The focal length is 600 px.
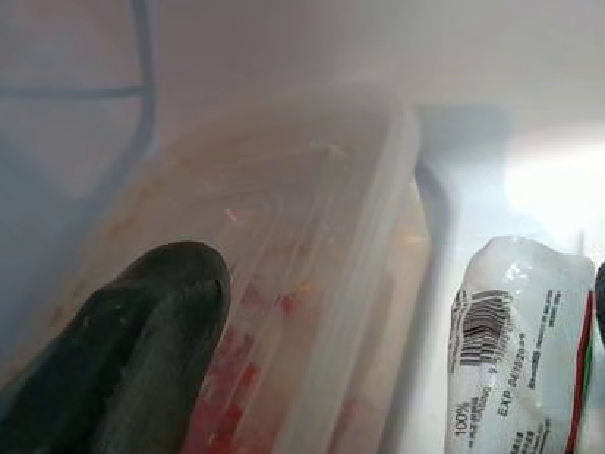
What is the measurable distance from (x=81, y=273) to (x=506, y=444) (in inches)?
6.85

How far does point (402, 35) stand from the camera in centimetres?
19.7

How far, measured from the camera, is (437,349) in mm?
190

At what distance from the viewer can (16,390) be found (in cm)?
6.5

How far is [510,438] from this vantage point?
0.141 meters

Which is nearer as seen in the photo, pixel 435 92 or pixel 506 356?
pixel 506 356

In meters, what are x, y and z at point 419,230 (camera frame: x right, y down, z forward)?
(0.040, 0.001, 0.201)

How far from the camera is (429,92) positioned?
0.209 meters

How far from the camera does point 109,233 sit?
0.823 ft

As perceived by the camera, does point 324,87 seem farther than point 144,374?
Yes

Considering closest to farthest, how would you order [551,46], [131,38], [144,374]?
[144,374] < [551,46] < [131,38]

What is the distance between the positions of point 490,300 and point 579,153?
0.248ft

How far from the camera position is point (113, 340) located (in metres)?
0.069

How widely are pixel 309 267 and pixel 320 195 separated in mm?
33

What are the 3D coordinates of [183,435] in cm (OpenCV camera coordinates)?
(-1.7, 3.0, 8.8)

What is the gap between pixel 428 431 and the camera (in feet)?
0.582

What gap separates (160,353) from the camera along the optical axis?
74 millimetres

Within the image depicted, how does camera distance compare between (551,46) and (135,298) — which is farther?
(551,46)

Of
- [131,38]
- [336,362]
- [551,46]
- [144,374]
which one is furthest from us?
[131,38]

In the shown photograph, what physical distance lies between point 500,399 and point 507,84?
108mm

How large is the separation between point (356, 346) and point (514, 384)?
4.2 cm

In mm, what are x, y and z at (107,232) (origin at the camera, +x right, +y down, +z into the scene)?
(-79, 2, 251)
